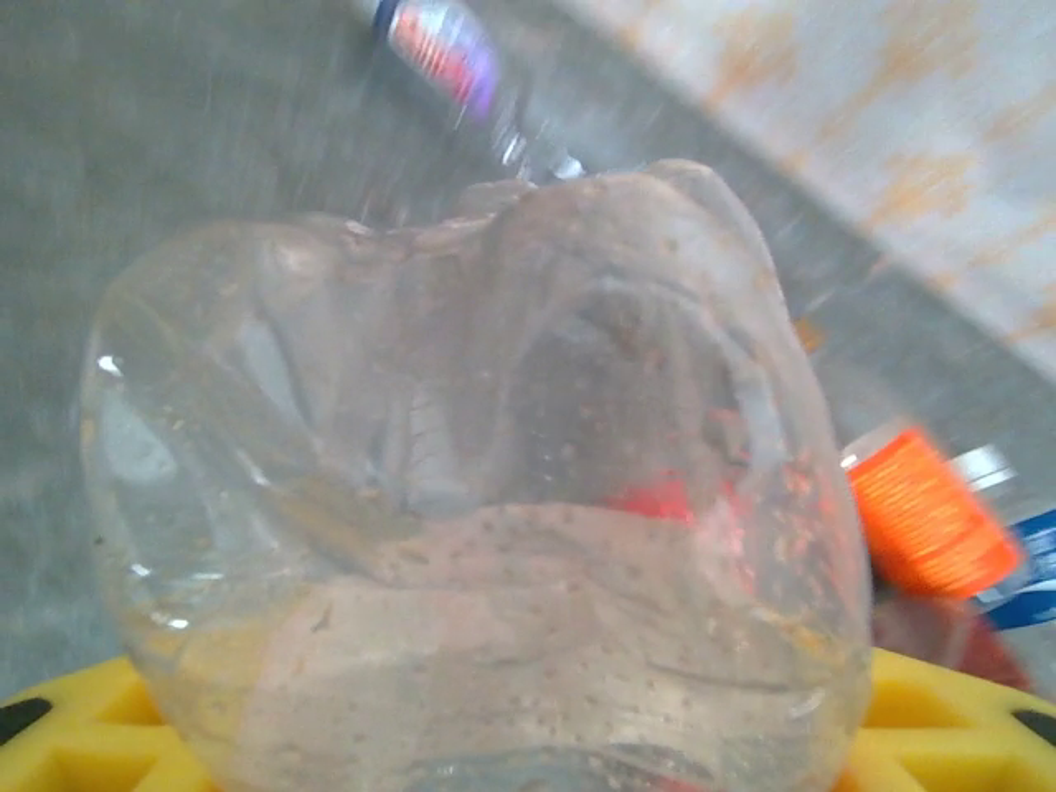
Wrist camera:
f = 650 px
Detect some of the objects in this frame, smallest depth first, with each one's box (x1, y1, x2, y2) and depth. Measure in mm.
- orange object: [848, 429, 1021, 599], 296 mm
- plastic bottle with purple label: [353, 0, 584, 183], 300 mm
- blue and white package: [980, 510, 1056, 630], 320 mm

